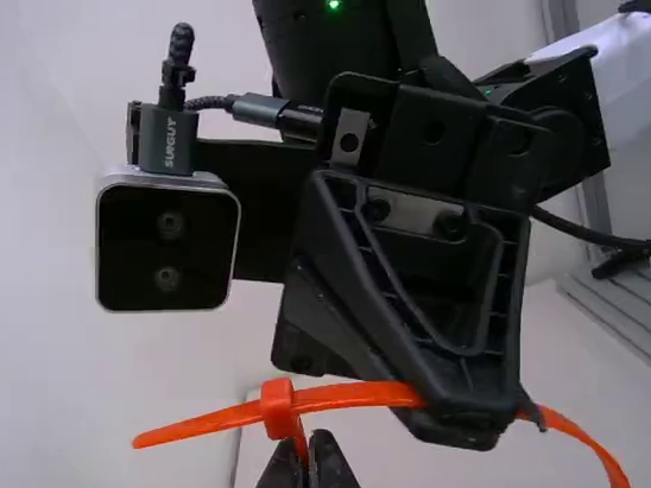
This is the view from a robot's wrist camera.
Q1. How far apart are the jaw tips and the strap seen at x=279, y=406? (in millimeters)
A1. 24

